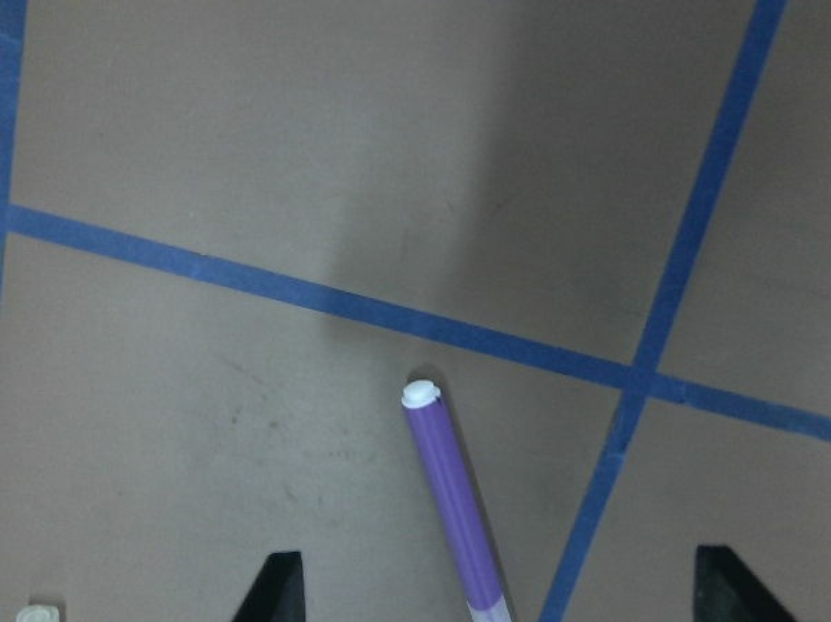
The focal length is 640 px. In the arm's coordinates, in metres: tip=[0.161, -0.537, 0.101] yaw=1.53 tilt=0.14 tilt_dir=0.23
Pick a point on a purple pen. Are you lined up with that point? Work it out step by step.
Purple pen: pixel (458, 524)
Going straight down, the gripper lands at: (469, 420)
Error right in the image ≈ -0.005 m
Error up in the image ≈ -0.042 m
Image right, in the arm's axes = (cos(yaw), sin(yaw)) = (cos(1.53), sin(1.53)) = (0.041, 0.999)
Image up, in the arm's axes = (-sin(yaw), cos(yaw)) = (-0.999, 0.041)
Move = error right · image right + error up · image up = -0.005 · (0.041, 0.999) + (-0.042) · (-0.999, 0.041) = (0.042, -0.007) m
Goal = tip + move = (0.161, -0.537) + (0.042, -0.007) = (0.203, -0.544) m
Length of the move = √(0.042² + (-0.007)²) = 0.043 m
Lined up (within 0.02 m)? 0.043 ≥ 0.02, so no
